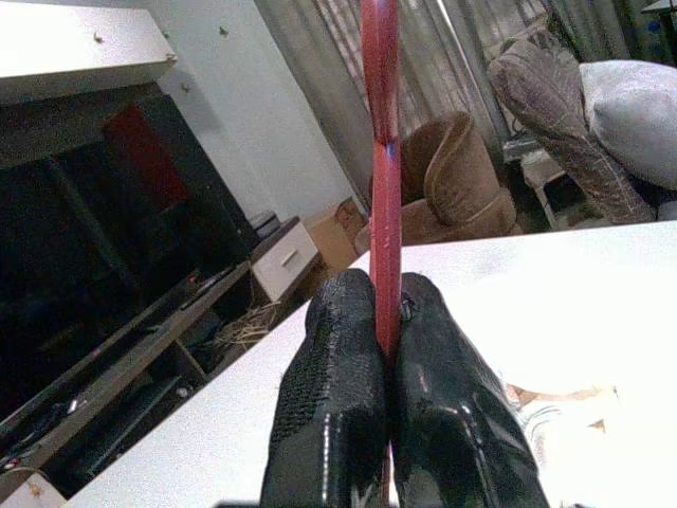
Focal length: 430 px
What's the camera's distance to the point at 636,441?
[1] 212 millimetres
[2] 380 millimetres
[1] 212 millimetres
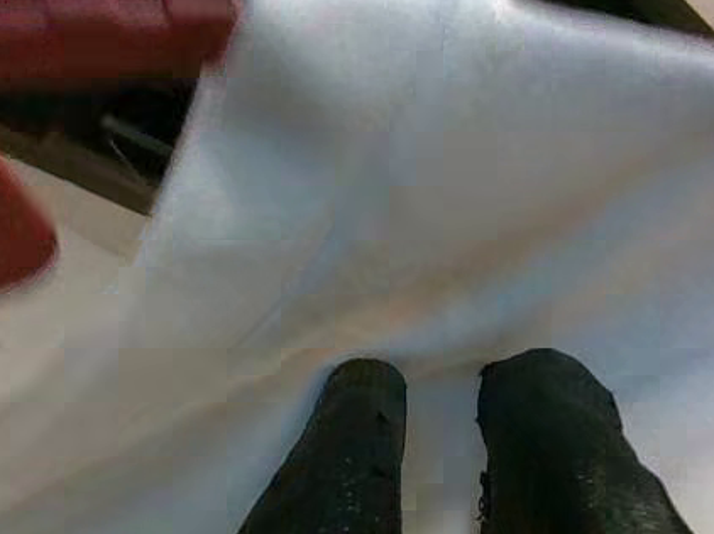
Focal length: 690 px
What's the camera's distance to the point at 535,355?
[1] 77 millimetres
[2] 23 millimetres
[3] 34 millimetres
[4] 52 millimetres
[1] 77 millimetres
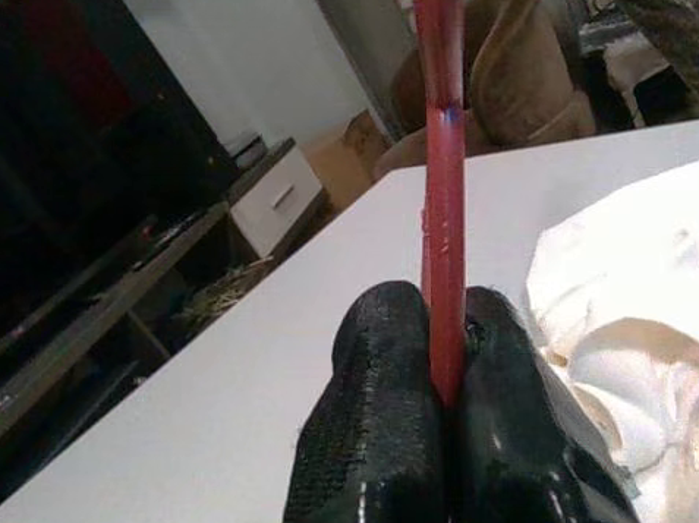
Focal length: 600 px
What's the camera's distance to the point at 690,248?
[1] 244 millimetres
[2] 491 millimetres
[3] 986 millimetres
[1] 244 millimetres
